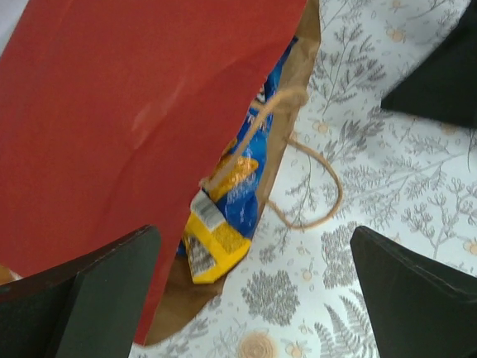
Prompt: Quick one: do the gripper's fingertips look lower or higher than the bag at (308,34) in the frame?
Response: Lower

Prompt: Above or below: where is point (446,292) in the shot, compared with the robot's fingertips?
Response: Below

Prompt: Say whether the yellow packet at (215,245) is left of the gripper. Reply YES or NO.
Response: YES

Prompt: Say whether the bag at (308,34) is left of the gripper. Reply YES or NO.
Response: NO

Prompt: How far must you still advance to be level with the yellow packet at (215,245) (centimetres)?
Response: Around 6.9 cm

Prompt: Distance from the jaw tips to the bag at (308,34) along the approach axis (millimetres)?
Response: Around 299 mm

